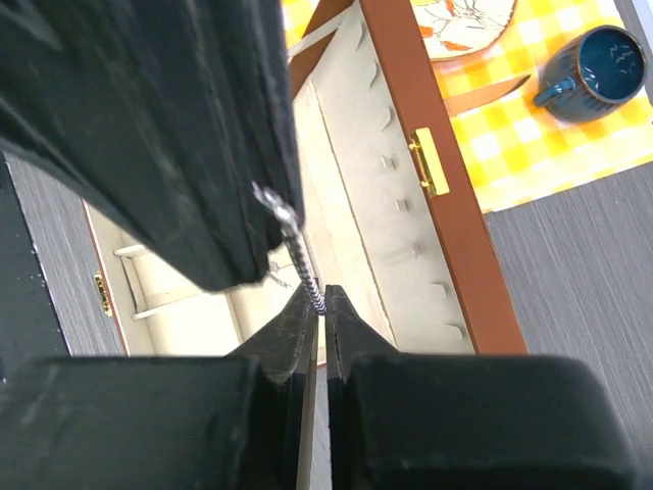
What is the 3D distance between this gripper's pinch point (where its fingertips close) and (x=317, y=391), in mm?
37

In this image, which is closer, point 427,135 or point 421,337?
point 427,135

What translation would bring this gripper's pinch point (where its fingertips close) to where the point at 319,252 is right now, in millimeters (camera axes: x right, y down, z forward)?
(-4, -11, 198)

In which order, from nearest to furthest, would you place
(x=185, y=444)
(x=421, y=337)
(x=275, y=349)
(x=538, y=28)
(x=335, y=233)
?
(x=185, y=444), (x=275, y=349), (x=421, y=337), (x=335, y=233), (x=538, y=28)

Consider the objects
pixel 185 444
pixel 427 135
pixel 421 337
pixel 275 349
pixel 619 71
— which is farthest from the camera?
pixel 619 71

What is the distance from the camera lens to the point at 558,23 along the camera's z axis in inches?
17.53

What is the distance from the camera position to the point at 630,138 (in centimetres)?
44.3

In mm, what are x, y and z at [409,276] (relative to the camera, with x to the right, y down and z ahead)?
(51, 20, 249)

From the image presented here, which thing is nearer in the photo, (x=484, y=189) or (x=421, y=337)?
(x=421, y=337)

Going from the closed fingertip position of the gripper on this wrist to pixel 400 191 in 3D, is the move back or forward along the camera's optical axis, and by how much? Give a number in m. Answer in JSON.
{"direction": "forward", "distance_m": 0.078}

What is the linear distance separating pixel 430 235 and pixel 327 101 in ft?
0.457

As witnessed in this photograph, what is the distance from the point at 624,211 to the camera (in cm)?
44.3

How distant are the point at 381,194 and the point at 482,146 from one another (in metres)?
0.226

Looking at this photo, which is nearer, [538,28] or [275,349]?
[275,349]

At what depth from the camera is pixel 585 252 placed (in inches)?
17.13

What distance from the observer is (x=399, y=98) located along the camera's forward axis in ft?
0.632

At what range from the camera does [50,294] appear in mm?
375

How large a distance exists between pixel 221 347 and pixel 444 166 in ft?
0.921

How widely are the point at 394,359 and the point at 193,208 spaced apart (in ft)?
0.092

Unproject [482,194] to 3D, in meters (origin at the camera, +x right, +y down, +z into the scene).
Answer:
(0.161, -0.052, 0.415)

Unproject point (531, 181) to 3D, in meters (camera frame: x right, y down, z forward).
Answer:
(0.218, -0.068, 0.425)

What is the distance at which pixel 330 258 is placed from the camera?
345 millimetres

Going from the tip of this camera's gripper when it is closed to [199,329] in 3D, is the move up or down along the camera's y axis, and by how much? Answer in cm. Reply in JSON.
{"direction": "down", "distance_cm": 6.3}

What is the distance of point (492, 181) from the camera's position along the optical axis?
42.0cm

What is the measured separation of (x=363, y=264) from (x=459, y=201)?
125 mm

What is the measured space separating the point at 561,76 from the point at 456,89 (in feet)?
0.333

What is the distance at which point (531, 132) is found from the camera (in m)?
0.429
